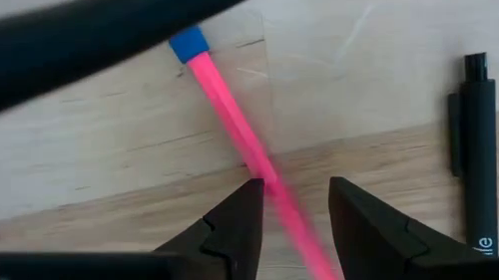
Please estimate the fingertips' distance from the pink pen at (248, 145). I need it in cm.
=> 2.4
